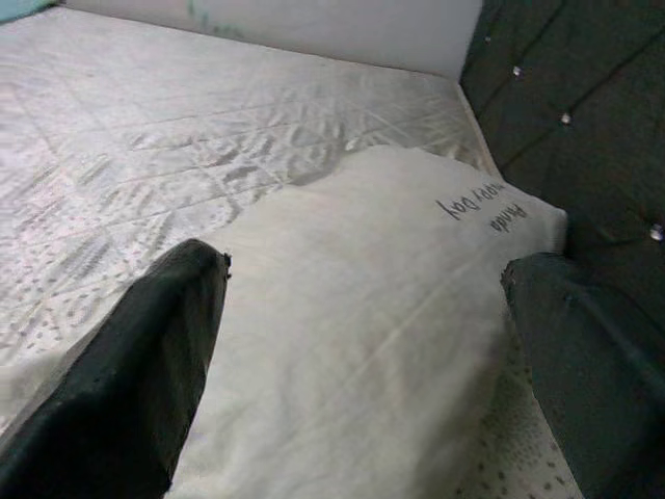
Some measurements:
How much distance separates the camera from the point at x=326, y=264?
About 344 millimetres.
How much distance separates the camera from the point at x=528, y=425?
About 432 millimetres.
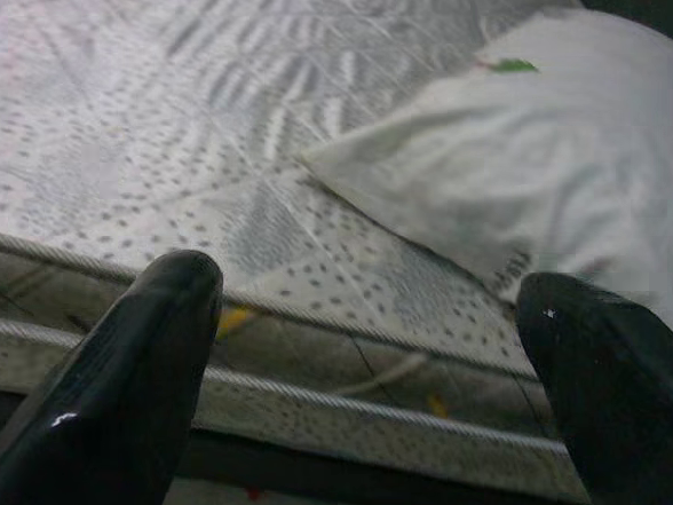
How much distance separates the camera from the point at x=572, y=314?
About 81 millimetres.
How much distance separates the camera from the point at x=492, y=30?
About 864 millimetres.
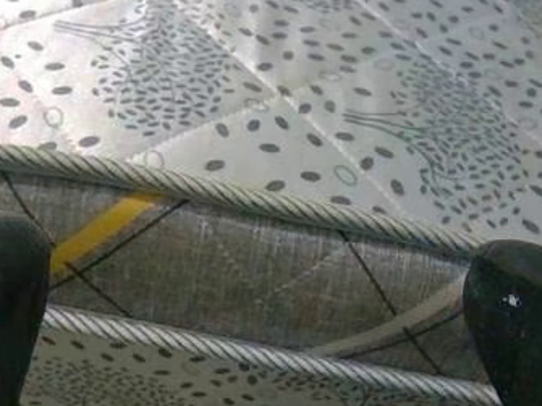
How much distance separates the camera from the point at x=183, y=267?
About 260 millimetres.
How much distance separates the camera from the point at x=521, y=287?
About 88 millimetres.
